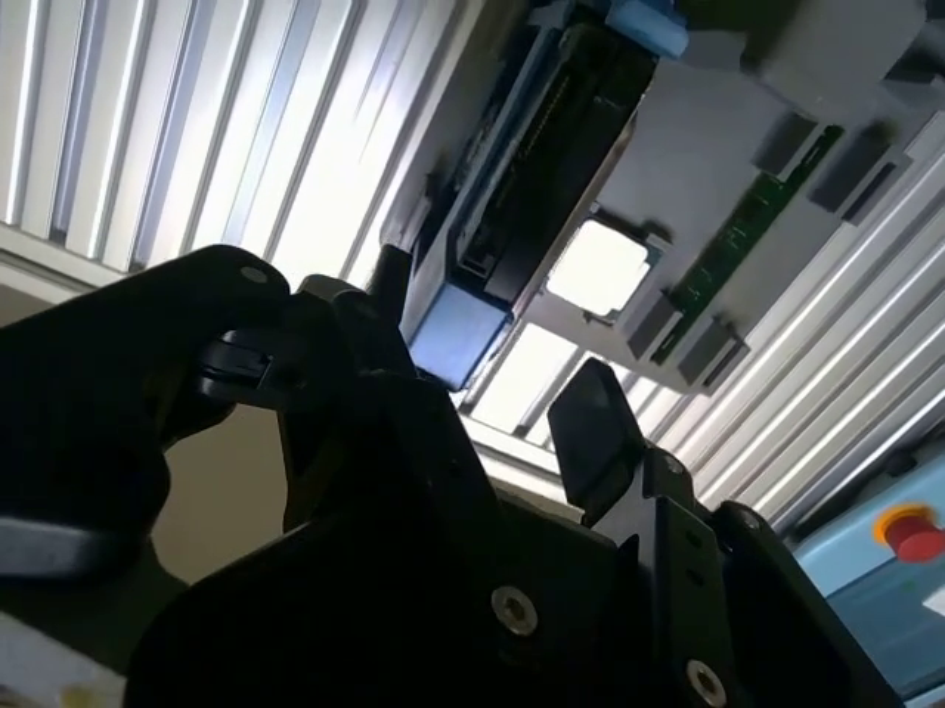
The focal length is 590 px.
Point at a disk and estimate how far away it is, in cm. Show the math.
Position in the image: (456, 329)
Endpoints: (424, 319), (485, 353)
Size in pixels = √((485 - 424)² + (353 - 319)²) = 70 px
Real size ≈ 1.8 cm
Depth = focal length · real size / size in pixels = 590 · 1.8 / 70 = 15.2 cm
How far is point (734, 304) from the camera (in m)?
0.311
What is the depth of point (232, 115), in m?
0.264
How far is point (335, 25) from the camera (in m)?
0.246
